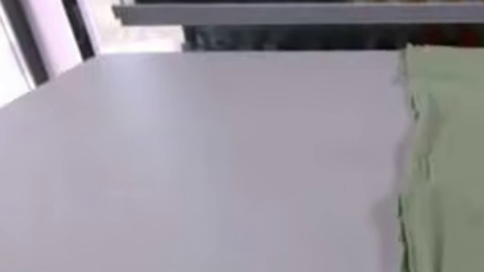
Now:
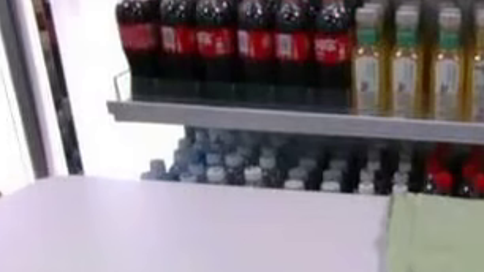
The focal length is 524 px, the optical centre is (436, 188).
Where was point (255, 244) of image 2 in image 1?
[294, 89]
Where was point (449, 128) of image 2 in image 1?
[442, 9]
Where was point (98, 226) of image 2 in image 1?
[162, 86]
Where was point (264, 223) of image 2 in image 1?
[298, 76]
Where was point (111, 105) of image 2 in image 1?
[116, 9]
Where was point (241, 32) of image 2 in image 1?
out of view
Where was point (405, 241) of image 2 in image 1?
[417, 80]
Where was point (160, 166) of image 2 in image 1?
hidden
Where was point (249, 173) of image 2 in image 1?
hidden
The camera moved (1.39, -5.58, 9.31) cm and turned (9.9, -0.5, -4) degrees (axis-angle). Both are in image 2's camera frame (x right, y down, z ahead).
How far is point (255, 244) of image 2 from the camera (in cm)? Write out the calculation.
Same point in image 1: (294, 89)
Lens distortion: small
With the camera's turn undone = (294, 89) rotated by (-9.9, 0.5, 4) degrees = (305, 171)
Shift in y = 171 − 244 = -73 px
Pixels from centre = 171 − 188 = -17 px
Depth = (focal length × move down − pixels from centre × move ahead) ÷ shift = (524 × (-5.58) − (-17) × 9.31) ÷ (-73) = (-2923.92 − (-158.27)) ÷ (-73) = -2765.65 ÷ (-73) = 37.9 cm
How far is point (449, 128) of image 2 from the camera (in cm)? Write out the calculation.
Same point in image 1: (442, 9)
Lens distortion: small
With the camera's turn undone = (442, 9) rotated by (-9.9, 0.5, 4) degrees = (455, 106)
Shift in y = 106 − 128 = -22 px
Pixels from centre = 106 − 188 = -82 px
Depth = (focal length × move down − pixels from centre × move ahead) ÷ shift = (524 × (-5.58) − (-82) × 9.31) ÷ (-22) = (-2923.92 − (-763.42)) ÷ (-22) = -2160.5 ÷ (-22) = 98.2 cm
